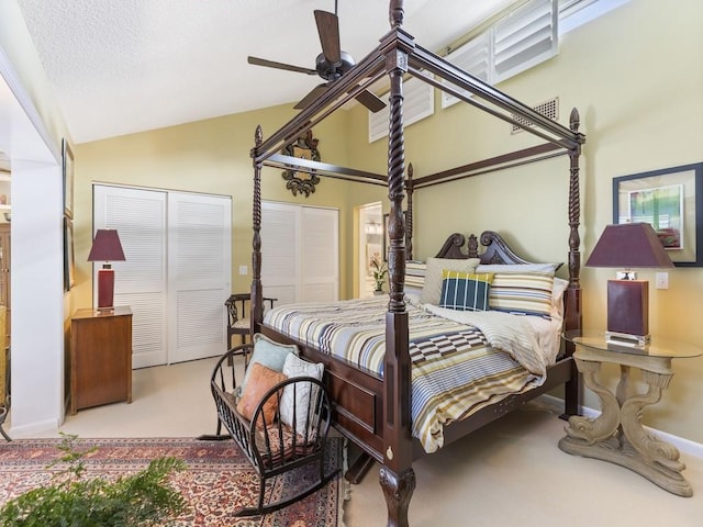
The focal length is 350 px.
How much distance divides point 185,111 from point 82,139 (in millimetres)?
1003

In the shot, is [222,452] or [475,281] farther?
[475,281]

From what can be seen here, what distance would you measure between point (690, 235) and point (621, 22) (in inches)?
65.9

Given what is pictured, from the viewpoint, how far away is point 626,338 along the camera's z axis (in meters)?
2.16

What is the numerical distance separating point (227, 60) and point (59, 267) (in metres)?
2.06

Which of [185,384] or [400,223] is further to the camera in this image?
[185,384]

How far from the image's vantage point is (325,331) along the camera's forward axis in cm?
215

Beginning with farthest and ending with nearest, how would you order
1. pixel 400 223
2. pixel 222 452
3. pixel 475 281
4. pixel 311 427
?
pixel 475 281, pixel 222 452, pixel 311 427, pixel 400 223

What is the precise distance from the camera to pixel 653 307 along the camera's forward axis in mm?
2441

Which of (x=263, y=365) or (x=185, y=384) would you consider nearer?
(x=263, y=365)

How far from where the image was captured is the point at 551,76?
3.05 m

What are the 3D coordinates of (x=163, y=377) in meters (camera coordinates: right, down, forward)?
(-1.97, 1.19, 3.61)

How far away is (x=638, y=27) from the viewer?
251 centimetres

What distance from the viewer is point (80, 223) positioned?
11.6ft

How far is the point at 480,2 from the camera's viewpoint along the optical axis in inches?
128

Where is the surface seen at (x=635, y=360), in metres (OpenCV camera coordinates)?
(1.64, 0.56, 2.00)

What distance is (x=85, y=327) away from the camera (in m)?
2.81

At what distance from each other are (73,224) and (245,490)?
316 centimetres

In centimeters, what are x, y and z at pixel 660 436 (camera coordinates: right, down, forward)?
(216, 121, 242)

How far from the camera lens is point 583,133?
2816 millimetres

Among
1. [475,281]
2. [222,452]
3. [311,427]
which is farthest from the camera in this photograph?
[475,281]

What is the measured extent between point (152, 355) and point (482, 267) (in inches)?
145

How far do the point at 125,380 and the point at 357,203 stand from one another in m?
3.62
